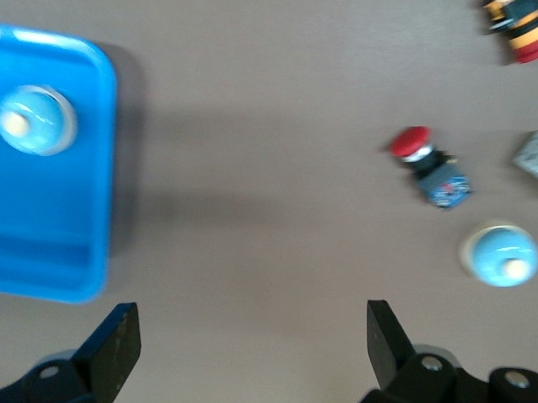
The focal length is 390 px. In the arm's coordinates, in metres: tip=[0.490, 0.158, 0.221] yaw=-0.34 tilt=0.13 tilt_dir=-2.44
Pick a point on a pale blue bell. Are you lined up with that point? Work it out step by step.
Pale blue bell: pixel (34, 119)
Spot straight below the gripper: (279, 176)
Error right in the picture ≈ -0.215 m
Error up in the picture ≈ 0.063 m
Picture right, in the arm's axes = (cos(yaw), sin(yaw)) = (cos(-0.34), sin(-0.34)) = (0.943, -0.333)
Picture up, in the arm's axes = (-sin(yaw), cos(yaw)) = (0.333, 0.943)
Move = error right · picture right + error up · picture up = -0.215 · (0.943, -0.333) + 0.063 · (0.333, 0.943) = (-0.182, 0.131) m
New position = tip + move = (0.490, 0.158) + (-0.182, 0.131) = (0.308, 0.289) m
Distance to move = √((-0.182)² + 0.131²) = 0.224 m
Lined up (within 0.02 m)? 0.224 ≥ 0.02, so no
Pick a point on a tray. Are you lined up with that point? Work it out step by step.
Tray: pixel (16, 256)
Spot straight below the gripper: (279, 176)
Error right in the picture ≈ -0.286 m
Error up in the picture ≈ -0.088 m
Picture right, in the arm's axes = (cos(yaw), sin(yaw)) = (cos(-0.34), sin(-0.34)) = (0.943, -0.333)
Picture up, in the arm's axes = (-sin(yaw), cos(yaw)) = (0.333, 0.943)
Move = error right · picture right + error up · picture up = -0.286 · (0.943, -0.333) + (-0.088) · (0.333, 0.943) = (-0.299, 0.012) m
New position = tip + move = (0.490, 0.158) + (-0.299, 0.012) = (0.191, 0.170) m
Distance to move = √((-0.299)² + 0.012²) = 0.299 m
Lined up (within 0.02 m)? 0.299 ≥ 0.02, so no
